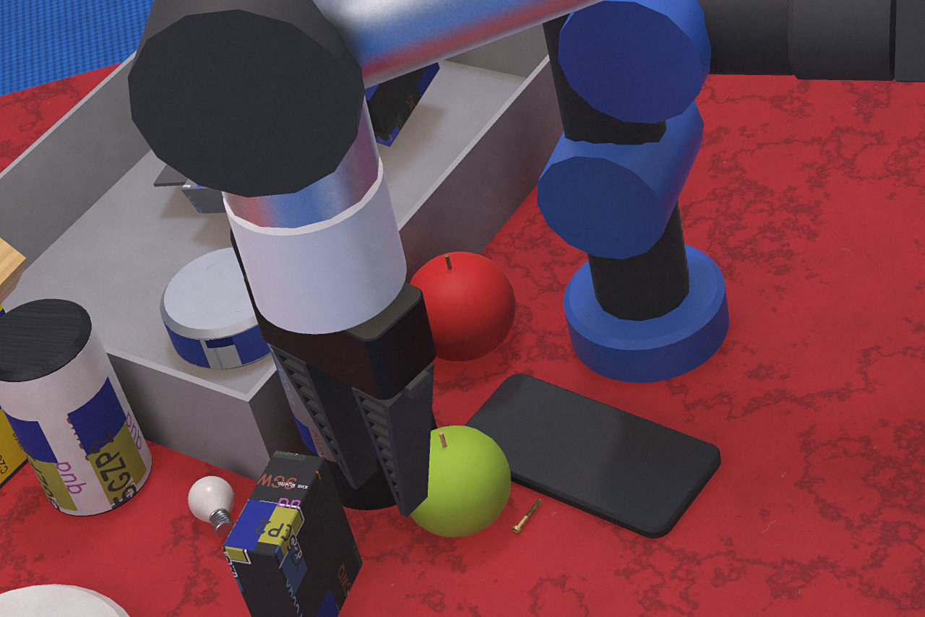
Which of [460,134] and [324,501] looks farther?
[460,134]

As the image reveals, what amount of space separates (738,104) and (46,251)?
0.490m

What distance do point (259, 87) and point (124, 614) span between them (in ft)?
1.437

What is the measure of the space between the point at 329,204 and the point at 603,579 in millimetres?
341

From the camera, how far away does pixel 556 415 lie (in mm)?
1071

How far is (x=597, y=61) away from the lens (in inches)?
35.41

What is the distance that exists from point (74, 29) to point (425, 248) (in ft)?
7.509

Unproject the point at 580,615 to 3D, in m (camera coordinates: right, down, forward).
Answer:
(0.062, 0.162, 0.971)

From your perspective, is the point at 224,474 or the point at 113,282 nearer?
the point at 224,474

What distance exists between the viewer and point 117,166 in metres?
1.331

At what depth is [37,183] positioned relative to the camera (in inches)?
49.93

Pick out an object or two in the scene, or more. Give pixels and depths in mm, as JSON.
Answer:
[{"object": "bolt", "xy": [525, 518], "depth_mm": 1023}, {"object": "can", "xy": [69, 408], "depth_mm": 1034}]

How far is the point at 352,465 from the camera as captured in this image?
0.883 m

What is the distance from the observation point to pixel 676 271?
106.4 centimetres

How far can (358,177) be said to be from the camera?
734 mm

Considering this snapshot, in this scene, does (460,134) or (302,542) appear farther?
(460,134)

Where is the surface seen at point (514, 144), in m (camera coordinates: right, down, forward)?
(0.034, -0.107, 1.206)

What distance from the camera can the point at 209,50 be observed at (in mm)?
660
